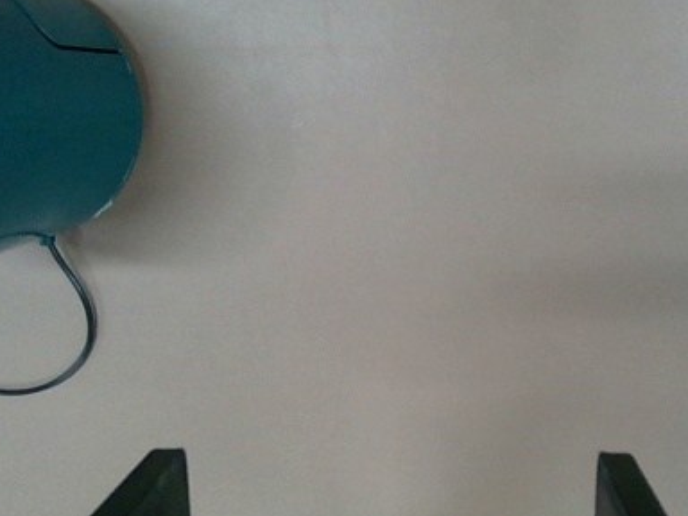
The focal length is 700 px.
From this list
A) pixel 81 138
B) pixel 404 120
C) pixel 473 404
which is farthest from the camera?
pixel 473 404

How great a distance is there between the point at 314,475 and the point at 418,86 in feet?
1.31

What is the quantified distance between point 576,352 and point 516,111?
236mm

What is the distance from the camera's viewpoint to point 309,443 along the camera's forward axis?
712 mm

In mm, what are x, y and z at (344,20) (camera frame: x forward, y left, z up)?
(611, -2, 210)

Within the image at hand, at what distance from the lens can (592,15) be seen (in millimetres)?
576

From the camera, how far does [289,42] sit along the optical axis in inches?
24.54

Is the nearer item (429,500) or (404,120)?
(404,120)

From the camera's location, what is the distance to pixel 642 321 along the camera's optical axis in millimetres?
630

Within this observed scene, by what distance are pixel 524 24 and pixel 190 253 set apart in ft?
1.23

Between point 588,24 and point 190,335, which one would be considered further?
point 190,335

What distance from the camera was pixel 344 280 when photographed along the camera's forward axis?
2.186 feet

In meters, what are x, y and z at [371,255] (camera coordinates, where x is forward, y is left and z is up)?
(0.657, -0.027, 0.003)

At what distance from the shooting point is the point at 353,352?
68.2 centimetres

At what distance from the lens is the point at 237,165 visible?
657mm

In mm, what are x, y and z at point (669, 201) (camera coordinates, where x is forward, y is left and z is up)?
(601, -297, 51)

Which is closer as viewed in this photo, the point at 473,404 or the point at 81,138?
the point at 81,138

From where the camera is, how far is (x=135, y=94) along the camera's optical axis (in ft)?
2.10

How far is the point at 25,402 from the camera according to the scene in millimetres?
749

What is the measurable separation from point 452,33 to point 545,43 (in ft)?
0.27

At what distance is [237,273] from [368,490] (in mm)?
256

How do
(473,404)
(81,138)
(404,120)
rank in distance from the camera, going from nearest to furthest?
1. (81,138)
2. (404,120)
3. (473,404)

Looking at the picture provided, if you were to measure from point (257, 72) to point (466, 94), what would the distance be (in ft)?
0.62
